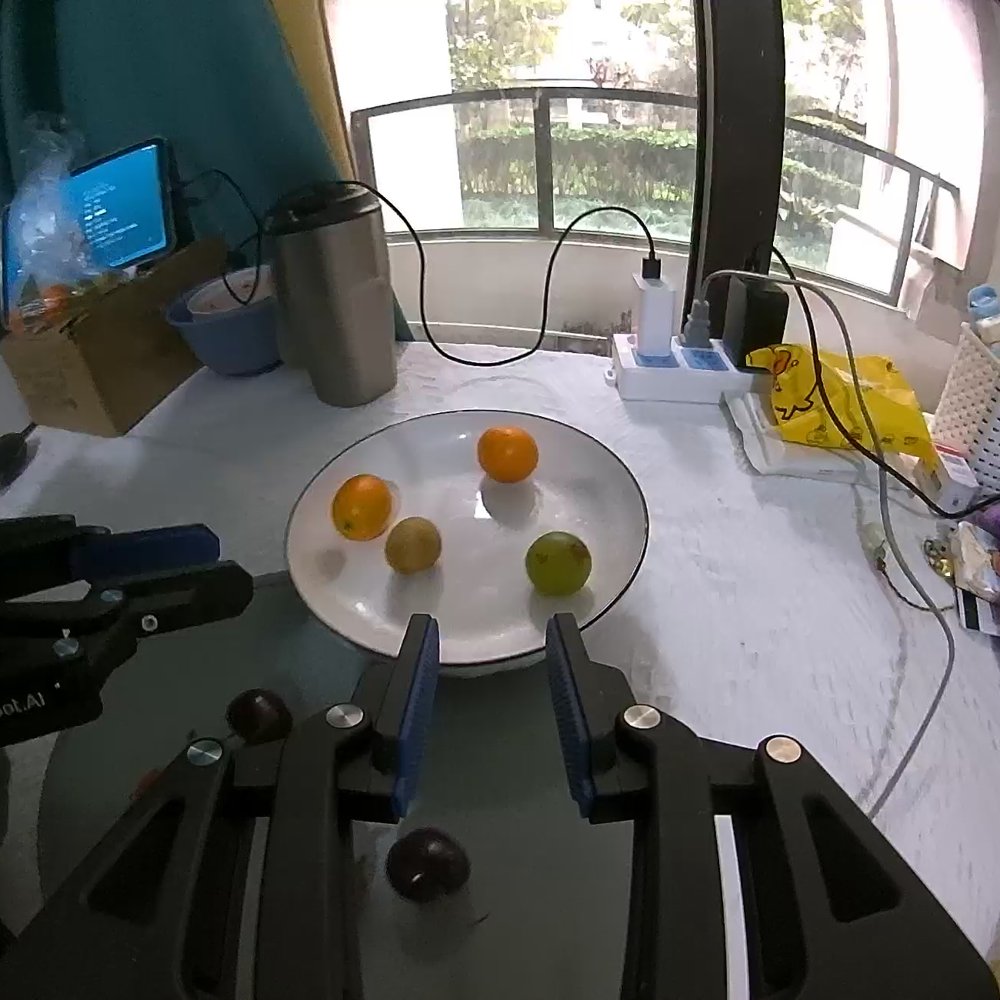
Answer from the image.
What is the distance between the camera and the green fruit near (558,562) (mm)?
199 millimetres
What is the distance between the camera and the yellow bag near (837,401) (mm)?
232 millimetres
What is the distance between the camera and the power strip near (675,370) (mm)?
327 millimetres
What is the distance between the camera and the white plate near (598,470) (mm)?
254 millimetres
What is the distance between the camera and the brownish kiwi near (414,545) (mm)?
217 millimetres
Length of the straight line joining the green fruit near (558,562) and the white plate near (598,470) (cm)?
7.6 centimetres
